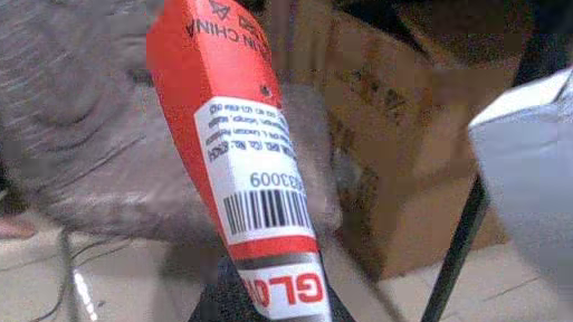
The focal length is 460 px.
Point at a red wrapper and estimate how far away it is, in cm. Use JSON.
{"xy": [209, 51], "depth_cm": 7.1}
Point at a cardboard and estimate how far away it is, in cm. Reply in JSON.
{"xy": [402, 96], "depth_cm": 79.4}
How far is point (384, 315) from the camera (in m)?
0.962
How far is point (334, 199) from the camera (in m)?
0.652
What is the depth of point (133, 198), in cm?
64.4
